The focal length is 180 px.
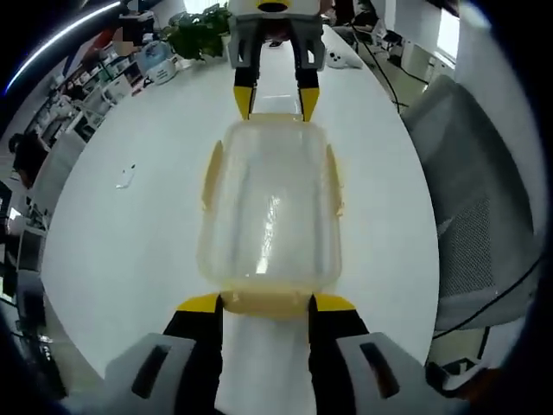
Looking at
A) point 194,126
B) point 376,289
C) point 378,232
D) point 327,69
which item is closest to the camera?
point 376,289

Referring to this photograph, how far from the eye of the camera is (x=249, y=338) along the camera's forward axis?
17.2cm

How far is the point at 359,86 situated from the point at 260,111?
0.286 meters

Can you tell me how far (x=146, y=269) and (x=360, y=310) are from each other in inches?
11.76

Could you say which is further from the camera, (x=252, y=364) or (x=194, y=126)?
(x=194, y=126)

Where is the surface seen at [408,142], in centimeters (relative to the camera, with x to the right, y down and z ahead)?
(26.8, -13.3, 27.1)

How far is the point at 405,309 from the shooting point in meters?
0.161

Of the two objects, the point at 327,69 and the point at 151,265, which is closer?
the point at 151,265

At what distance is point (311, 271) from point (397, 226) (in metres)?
0.137

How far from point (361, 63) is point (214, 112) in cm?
49.5

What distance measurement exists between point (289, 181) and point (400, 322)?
0.239 meters

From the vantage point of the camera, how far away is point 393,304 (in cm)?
16.8

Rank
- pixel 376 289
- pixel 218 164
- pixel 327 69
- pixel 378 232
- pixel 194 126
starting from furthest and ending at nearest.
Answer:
pixel 327 69, pixel 194 126, pixel 378 232, pixel 376 289, pixel 218 164

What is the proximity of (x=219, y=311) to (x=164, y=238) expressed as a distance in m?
0.198

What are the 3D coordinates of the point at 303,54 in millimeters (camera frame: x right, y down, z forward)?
(31, -154, 132)

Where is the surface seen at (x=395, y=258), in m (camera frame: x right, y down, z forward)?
(0.158, 0.063, 0.192)

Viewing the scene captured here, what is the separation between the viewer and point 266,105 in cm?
33.9

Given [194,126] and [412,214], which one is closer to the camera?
[412,214]

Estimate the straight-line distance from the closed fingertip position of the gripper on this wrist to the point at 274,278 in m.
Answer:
0.072

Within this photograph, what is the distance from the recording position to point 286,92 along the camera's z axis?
14.13 inches

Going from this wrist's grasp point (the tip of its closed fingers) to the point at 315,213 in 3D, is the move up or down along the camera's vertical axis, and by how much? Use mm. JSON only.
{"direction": "up", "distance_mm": 45}

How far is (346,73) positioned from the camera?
1.308 ft

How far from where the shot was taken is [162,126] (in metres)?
0.362

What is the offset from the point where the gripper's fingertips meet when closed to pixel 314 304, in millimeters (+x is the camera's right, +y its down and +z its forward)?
(27, 5, -29)

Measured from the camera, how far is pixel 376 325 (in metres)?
0.161

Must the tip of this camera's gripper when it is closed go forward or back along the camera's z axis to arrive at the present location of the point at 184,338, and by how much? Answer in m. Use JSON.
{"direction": "back", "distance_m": 0.069}

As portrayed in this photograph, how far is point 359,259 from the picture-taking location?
0.652 feet
